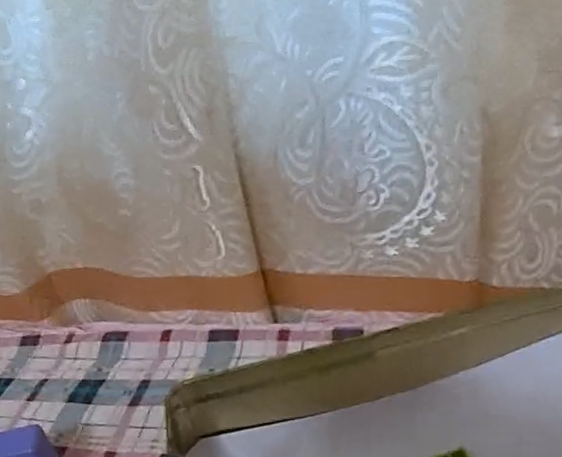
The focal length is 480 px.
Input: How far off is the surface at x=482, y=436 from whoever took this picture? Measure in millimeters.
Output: 205
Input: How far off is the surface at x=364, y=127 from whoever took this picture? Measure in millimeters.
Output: 278
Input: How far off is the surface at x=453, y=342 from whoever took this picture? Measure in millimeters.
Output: 244
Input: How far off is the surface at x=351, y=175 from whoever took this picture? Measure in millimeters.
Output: 295
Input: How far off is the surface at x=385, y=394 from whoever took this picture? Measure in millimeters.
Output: 239
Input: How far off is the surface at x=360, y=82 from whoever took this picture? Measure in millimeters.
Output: 266
